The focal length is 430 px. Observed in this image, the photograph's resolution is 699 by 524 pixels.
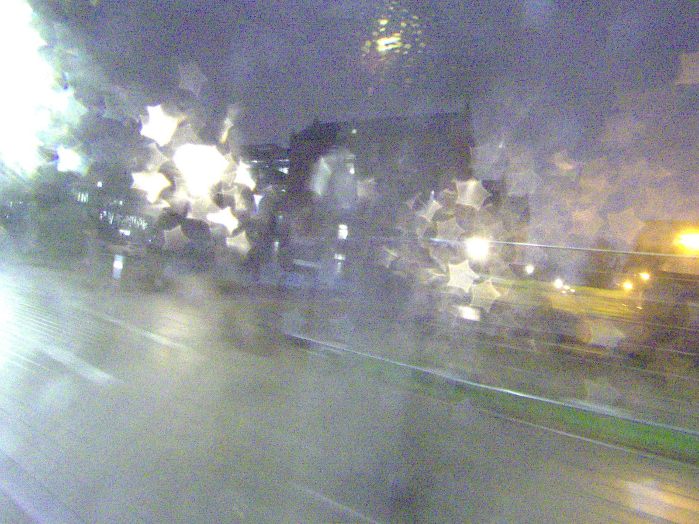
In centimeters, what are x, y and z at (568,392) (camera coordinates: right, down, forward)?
(322, 185, 631)

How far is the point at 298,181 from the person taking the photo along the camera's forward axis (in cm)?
5688

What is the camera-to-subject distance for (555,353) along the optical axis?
10.3 m

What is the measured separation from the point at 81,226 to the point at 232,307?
1197cm

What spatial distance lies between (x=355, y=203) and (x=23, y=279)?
1538 inches

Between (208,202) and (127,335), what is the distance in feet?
206

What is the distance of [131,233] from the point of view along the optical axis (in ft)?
213

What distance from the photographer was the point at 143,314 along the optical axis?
32.9 feet

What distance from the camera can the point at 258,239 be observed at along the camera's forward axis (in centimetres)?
5934

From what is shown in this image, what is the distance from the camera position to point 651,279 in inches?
451

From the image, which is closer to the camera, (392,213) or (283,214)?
(392,213)

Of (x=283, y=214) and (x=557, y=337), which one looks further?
(x=283, y=214)

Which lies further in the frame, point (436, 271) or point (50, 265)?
point (50, 265)

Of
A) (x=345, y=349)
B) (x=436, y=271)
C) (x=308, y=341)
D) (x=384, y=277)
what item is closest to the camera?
(x=384, y=277)

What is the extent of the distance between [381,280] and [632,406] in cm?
539

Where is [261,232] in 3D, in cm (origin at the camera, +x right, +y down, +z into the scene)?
(-1198, -394, 5917)

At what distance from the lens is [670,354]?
11.1m

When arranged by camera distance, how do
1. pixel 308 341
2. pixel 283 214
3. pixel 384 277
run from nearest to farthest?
pixel 384 277 < pixel 308 341 < pixel 283 214

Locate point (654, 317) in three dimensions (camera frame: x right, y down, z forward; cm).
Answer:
(805, 141, 1138)

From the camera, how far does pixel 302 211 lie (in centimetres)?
5621

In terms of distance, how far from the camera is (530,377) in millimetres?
7049

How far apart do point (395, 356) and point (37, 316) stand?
263 inches

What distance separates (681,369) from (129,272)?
23.4 m
